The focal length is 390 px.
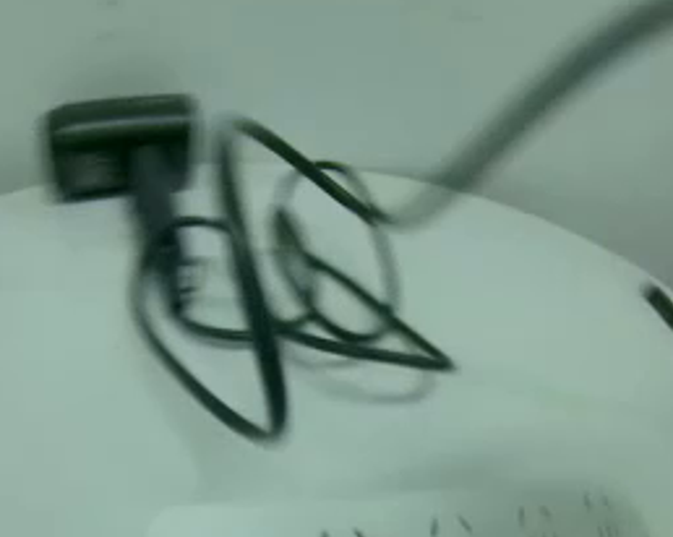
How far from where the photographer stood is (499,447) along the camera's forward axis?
19.1 cm

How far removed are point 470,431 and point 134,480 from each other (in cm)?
17.3

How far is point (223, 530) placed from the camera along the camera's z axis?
10.7 centimetres

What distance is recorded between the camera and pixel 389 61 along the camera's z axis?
424 millimetres

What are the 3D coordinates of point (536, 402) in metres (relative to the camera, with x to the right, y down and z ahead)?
(0.127, 0.075, 0.228)

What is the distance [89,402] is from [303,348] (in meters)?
0.121

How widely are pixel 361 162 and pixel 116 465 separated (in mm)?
405

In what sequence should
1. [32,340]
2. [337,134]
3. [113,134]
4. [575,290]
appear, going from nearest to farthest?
1. [32,340]
2. [113,134]
3. [575,290]
4. [337,134]

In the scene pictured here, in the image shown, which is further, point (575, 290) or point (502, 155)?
point (502, 155)

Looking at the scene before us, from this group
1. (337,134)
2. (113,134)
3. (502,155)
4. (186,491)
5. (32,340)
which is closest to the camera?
(186,491)

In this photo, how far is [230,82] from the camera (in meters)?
0.362

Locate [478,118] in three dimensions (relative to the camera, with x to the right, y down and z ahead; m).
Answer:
(0.174, -0.191, 0.508)

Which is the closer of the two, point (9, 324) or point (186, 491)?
point (186, 491)

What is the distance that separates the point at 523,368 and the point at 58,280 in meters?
0.323

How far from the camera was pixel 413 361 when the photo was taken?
0.762 ft

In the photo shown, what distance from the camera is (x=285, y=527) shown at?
0.114 meters

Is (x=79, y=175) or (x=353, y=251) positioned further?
(x=353, y=251)

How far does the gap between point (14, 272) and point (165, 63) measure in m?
0.211

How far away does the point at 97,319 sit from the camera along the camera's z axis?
0.214 meters

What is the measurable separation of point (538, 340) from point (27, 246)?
15.81 inches

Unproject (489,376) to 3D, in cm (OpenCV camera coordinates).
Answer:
(9.8, 6.3, 23.9)

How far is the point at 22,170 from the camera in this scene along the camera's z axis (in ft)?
0.973

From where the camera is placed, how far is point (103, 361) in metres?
0.187
